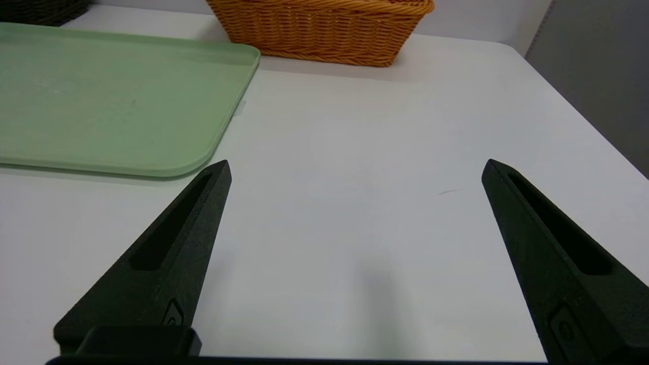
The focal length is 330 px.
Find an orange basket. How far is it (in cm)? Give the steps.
Pixel: (352, 32)
Opposite edges: (227, 33), (410, 33)
Size in the image = 410 − 227 = 183 px
Real size ≈ 23.7 cm
Depth = focal length × real size / size in the image = 330 × 23.7 / 183 = 42.7 cm
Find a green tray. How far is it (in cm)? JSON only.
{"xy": [120, 100], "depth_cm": 32.8}
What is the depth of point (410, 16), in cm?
38.0
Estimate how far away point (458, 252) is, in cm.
22.9
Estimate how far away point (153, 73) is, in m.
0.374
